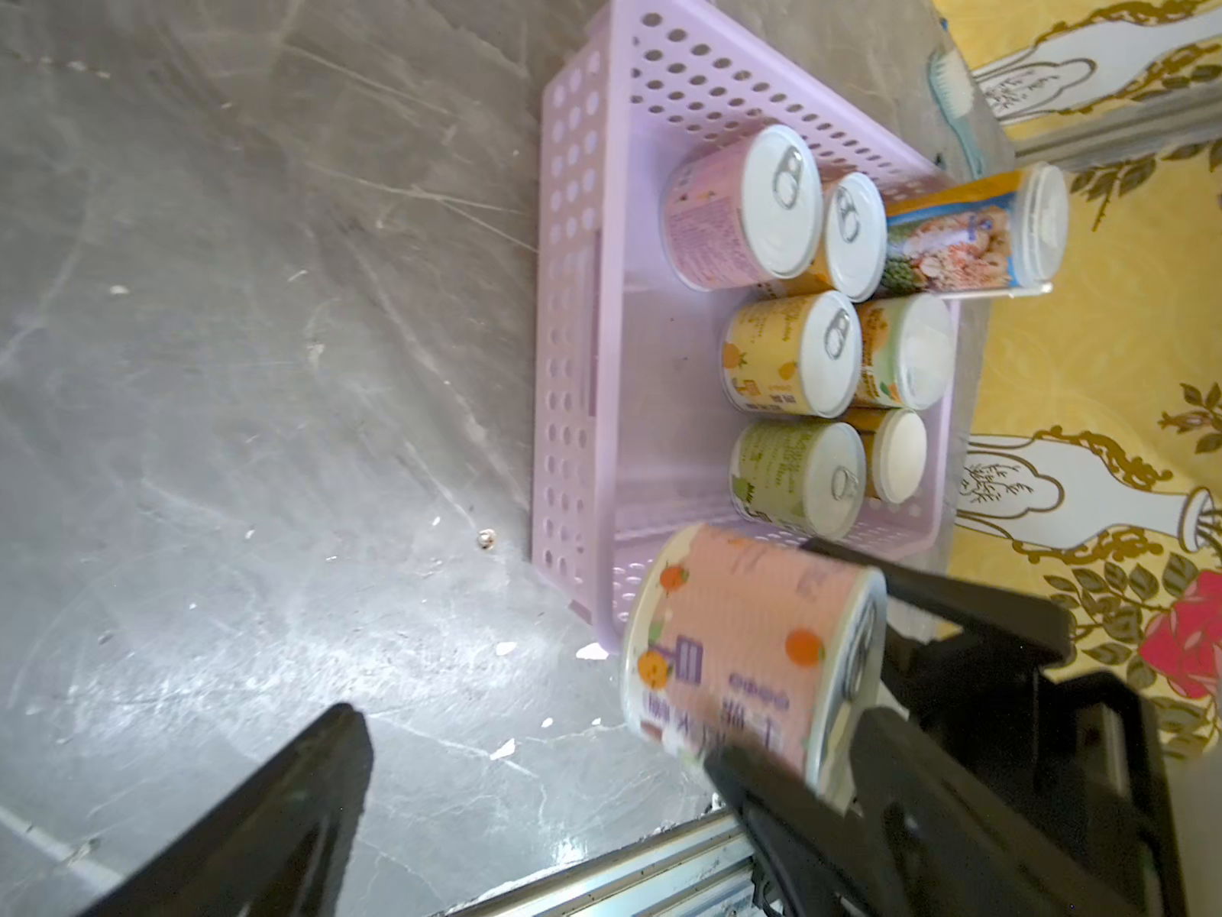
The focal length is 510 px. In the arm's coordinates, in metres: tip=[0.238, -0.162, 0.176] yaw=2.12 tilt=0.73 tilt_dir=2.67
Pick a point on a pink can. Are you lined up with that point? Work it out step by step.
Pink can: pixel (746, 652)
Where the gripper would land, going straight down: (371, 530)
Offset right in the picture: about 0.061 m
Offset up in the picture: about -0.009 m
Picture right, in the arm's axes = (cos(yaw), sin(yaw)) = (cos(2.12), sin(2.12)) = (-0.522, 0.853)
Picture up, in the arm's axes = (-sin(yaw), cos(yaw)) = (-0.853, -0.522)
Move = offset right * picture right + offset up * picture up = 0.061 * (-0.522, 0.853) + (-0.009) * (-0.853, -0.522) = (-0.024, 0.057) m
Target = tip + move = (0.238, -0.162) + (-0.024, 0.057) = (0.214, -0.105) m
Length of the move = sqrt((-0.024)^2 + 0.057^2) = 0.062 m
Lined up (within 0.02 m)? 0.062 >= 0.02, so no
